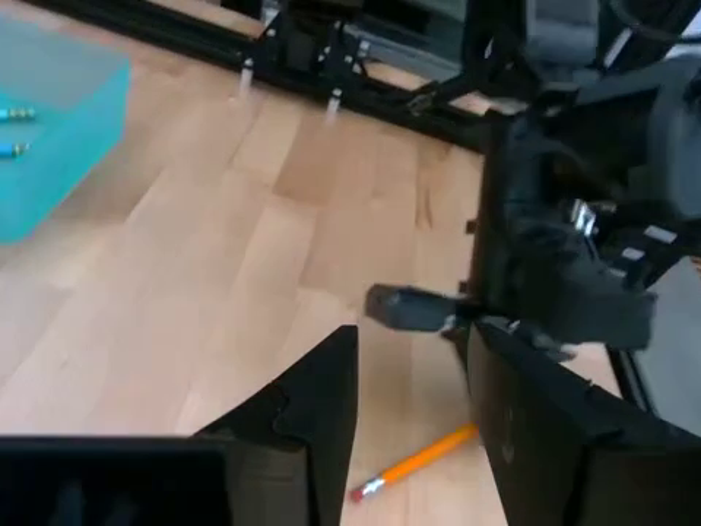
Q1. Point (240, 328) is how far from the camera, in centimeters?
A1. 32.5 cm

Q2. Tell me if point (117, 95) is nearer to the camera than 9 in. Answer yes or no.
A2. no

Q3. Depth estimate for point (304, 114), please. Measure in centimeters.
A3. 54.8 cm

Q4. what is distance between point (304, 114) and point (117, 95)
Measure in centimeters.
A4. 21.1 cm

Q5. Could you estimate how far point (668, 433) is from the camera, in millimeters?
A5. 59 mm

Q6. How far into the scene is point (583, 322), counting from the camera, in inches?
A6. 9.1 in

